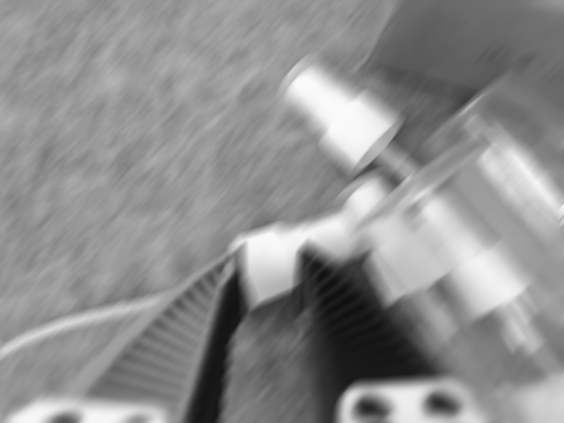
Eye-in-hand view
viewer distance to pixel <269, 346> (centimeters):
16.3
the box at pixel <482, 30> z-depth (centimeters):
14.0
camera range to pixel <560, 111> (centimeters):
15.5
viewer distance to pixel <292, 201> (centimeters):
16.7
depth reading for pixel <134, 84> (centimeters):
17.5
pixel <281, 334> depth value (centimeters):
16.4
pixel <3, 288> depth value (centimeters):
16.2
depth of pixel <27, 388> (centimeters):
15.5
